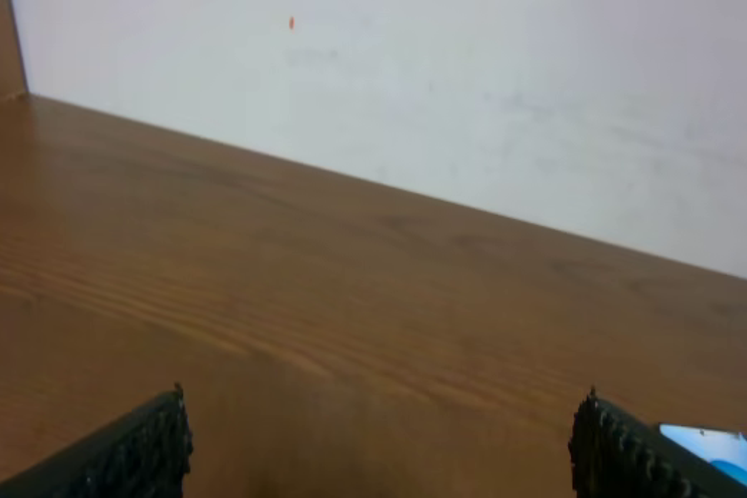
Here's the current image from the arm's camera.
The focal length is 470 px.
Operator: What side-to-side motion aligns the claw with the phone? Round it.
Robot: right: 0.24 m
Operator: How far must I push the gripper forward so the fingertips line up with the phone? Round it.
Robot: 0.17 m
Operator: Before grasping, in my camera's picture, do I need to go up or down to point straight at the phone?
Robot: down
